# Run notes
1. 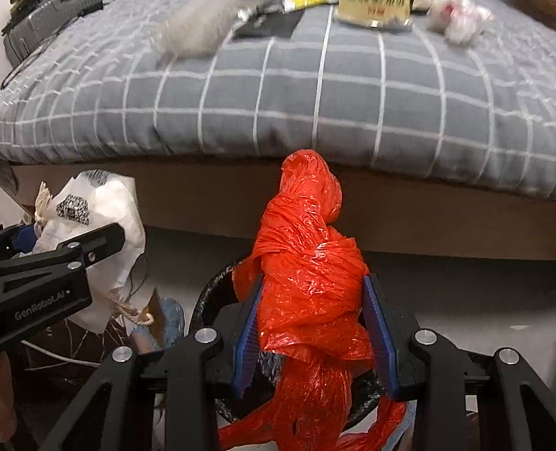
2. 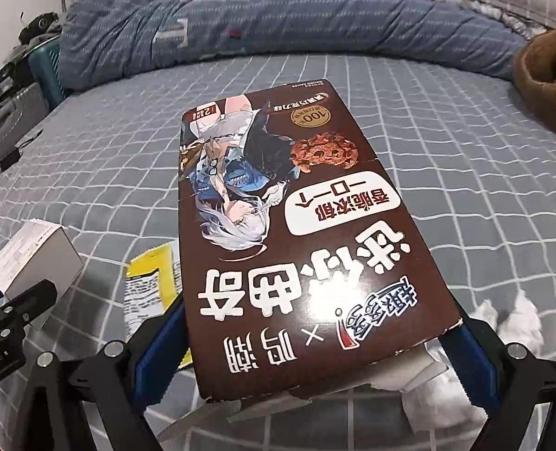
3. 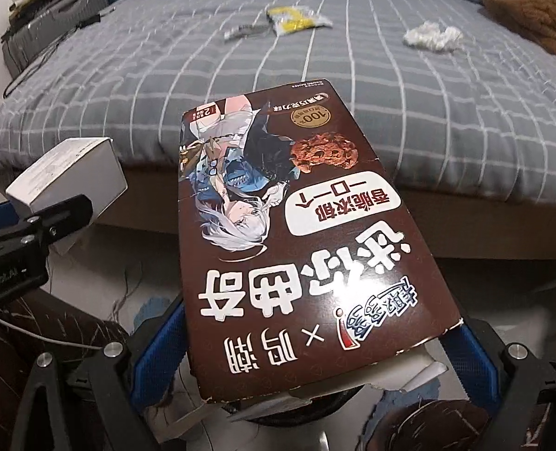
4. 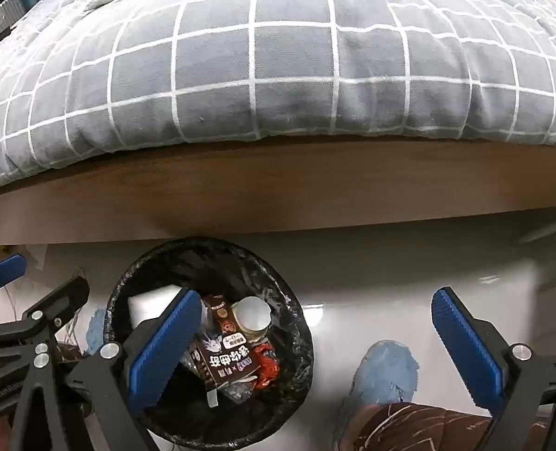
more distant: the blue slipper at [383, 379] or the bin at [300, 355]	the blue slipper
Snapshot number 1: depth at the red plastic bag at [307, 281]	4.2 inches
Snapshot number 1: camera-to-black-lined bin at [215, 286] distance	15.8 inches
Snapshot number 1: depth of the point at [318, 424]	3.8 inches
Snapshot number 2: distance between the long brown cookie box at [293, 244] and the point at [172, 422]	6.0 inches
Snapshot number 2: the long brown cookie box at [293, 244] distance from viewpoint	3.9 inches
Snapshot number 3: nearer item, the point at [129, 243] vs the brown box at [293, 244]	the brown box at [293, 244]
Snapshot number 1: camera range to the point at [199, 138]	9.1 inches
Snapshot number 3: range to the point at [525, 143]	8.6 inches
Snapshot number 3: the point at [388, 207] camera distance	4.0 inches
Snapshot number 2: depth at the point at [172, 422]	5.7 inches
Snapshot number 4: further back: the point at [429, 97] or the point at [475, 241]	the point at [475, 241]
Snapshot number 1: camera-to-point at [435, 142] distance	7.5 inches
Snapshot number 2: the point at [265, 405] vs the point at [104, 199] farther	the point at [104, 199]
